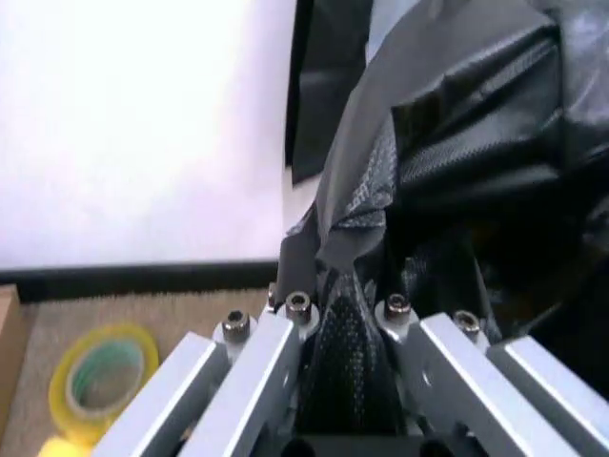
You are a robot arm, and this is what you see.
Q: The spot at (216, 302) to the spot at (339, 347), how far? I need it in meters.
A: Close to 0.489 m.
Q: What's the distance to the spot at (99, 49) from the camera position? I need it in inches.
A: 13.3 in, roughly.
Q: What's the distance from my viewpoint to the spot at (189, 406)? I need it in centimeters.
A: Around 7.1 cm.
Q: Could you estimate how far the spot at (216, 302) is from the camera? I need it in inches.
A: Looks like 21.3 in.
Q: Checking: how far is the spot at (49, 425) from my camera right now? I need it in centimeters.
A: 38.2 cm from the camera.
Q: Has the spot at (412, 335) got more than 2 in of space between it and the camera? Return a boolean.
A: True
